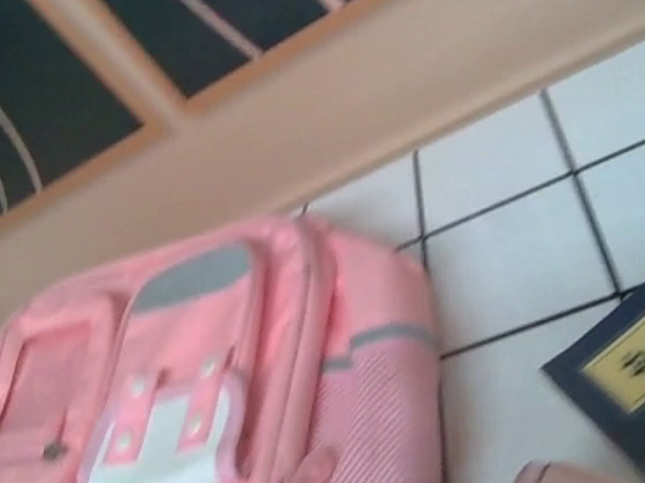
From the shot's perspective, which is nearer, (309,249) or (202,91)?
(309,249)

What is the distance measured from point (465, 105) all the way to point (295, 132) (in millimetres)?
135

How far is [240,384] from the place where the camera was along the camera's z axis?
1.160ft

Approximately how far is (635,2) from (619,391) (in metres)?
0.30

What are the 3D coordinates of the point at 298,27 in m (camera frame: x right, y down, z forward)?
(-0.017, -0.157, 0.505)

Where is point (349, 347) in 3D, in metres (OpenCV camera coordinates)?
(0.014, 0.053, 0.350)

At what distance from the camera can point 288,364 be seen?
0.36m

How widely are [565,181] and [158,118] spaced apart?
12.65 inches

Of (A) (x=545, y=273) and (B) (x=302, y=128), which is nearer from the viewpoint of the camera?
(A) (x=545, y=273)

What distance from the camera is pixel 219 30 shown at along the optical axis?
0.51 m

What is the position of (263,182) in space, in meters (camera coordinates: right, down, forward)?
(-0.050, -0.050, 0.591)

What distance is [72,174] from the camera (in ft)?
1.98

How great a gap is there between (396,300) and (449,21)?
0.24m

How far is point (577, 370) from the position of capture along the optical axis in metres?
0.31

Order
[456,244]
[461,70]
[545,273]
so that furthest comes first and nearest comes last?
[461,70] > [456,244] > [545,273]

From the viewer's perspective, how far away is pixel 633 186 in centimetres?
37.8

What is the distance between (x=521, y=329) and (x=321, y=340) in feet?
0.34

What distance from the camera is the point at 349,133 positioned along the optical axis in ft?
1.82

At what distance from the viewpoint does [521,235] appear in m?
0.40

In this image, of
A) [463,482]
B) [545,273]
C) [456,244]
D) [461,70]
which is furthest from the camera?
[461,70]

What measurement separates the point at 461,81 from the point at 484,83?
0.67 inches

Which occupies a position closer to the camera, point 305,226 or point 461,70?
point 305,226

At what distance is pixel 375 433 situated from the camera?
310mm
